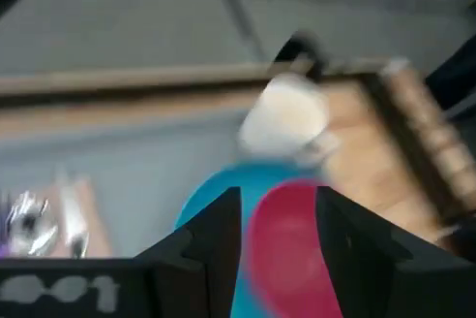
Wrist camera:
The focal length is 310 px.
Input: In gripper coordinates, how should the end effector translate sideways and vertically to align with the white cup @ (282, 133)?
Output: Go 22mm to the right and 54mm down.
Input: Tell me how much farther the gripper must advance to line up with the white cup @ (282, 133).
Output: 248mm ahead.
